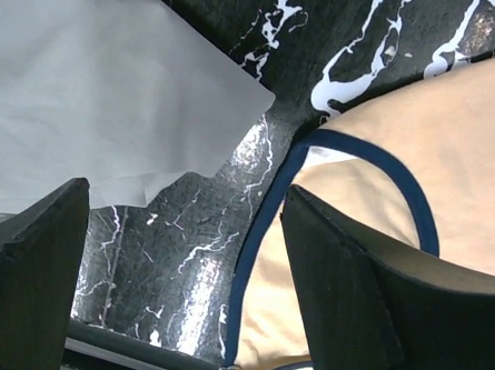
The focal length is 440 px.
need to line the fingers up with the fabric at <3, 67>, which way, left or right? Reply in plain English. -> It's left for the fabric at <3, 67>.
Along the approach vector, what's the offset from the TCP to the fabric at <3, 67>? No need to be exact. Reply in plain English. -> Approximately 0.08m.
